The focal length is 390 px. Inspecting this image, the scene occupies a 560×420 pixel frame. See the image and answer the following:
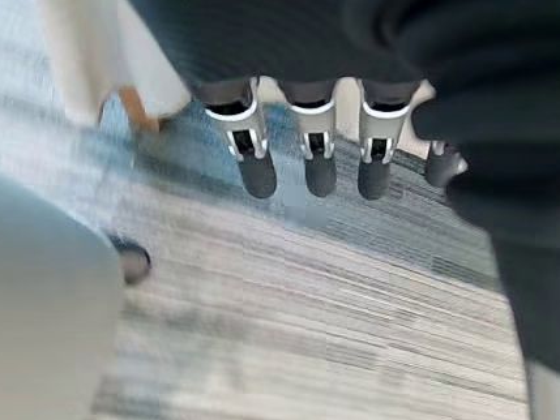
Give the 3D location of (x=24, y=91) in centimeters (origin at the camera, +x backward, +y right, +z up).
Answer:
(-58.6, -33.5, 15.7)

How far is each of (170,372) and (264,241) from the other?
23.4 cm

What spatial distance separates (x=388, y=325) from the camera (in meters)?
0.675

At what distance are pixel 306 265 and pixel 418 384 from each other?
0.307m

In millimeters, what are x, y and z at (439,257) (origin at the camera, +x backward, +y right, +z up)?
(-707, 300, -90)

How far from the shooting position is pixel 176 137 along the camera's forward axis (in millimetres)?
618

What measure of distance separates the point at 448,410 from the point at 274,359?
351 mm

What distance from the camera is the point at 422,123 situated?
70mm

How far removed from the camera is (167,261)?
60.7 cm

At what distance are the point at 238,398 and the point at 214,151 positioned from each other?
0.382m

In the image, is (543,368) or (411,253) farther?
(411,253)

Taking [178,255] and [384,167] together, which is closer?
[384,167]

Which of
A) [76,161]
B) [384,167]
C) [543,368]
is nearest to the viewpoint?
[543,368]

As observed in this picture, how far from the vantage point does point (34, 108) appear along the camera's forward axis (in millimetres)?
585

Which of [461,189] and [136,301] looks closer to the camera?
[461,189]

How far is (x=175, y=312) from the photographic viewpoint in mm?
608

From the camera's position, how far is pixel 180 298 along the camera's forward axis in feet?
2.000

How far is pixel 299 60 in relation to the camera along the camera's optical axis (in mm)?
88

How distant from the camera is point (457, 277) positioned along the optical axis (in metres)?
0.712

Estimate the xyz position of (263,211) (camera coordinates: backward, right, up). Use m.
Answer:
(-0.638, -0.025, -0.003)

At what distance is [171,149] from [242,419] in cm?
42.6

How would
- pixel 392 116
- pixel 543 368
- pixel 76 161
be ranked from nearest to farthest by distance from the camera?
pixel 543 368, pixel 392 116, pixel 76 161

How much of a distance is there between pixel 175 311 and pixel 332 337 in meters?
0.251
